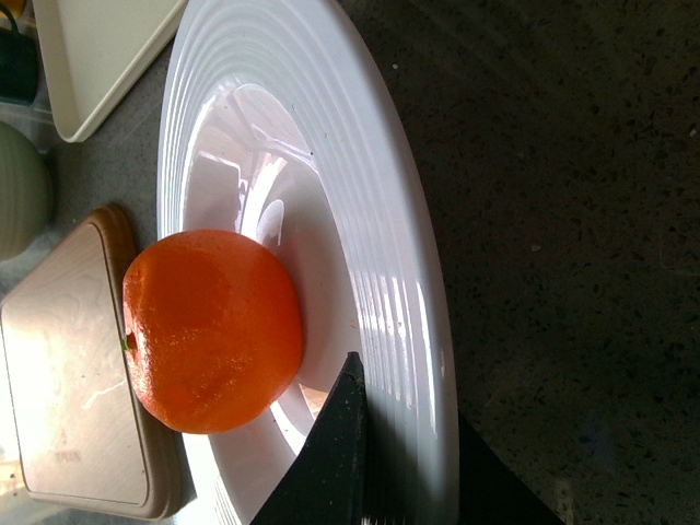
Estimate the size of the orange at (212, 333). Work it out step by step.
True size ≈ 6.8 cm
Endpoints: (212, 230), (212, 432)
Size in the image = 432 − 230 = 202 px
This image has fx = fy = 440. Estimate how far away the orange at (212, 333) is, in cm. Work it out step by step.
Distance from the camera = focal length × true size ÷ size in the image = 440 × 6.8 ÷ 202 = 14.8 cm
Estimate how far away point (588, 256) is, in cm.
11.8
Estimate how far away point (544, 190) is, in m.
0.125
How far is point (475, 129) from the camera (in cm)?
13.7
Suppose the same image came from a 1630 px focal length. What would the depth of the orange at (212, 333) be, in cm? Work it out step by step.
Distance from the camera = focal length × true size ÷ size in the image = 1630 × 6.8 ÷ 202 = 54.9 cm
